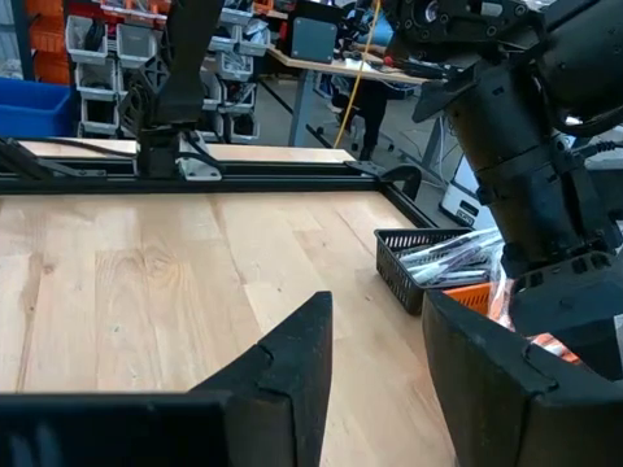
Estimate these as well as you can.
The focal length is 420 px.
How far is pixel [510, 105] from me, looking through this camera, in mm? Answer: About 234 millimetres.
Distance from camera to pixel [277, 82] minus distance to pixel [56, 114]: what is it, in mm? Answer: About 2050 millimetres.
How far is pixel [386, 384] from pixel [476, 27], in mm? Answer: About 293 millimetres.
